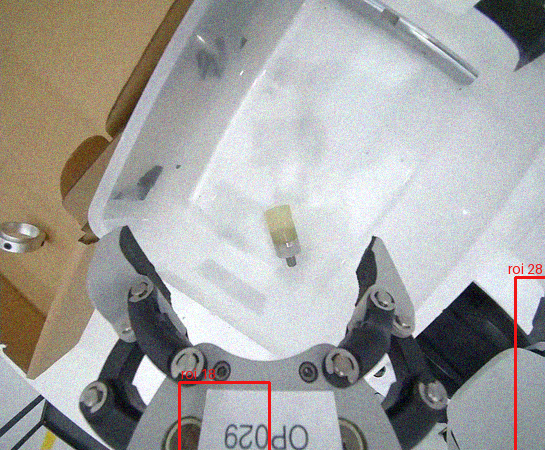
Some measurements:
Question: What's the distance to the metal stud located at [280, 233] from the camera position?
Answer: Approx. 0.184 metres

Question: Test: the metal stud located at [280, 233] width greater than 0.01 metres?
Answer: Yes

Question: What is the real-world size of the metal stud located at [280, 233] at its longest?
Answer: Approx. 0.061 metres

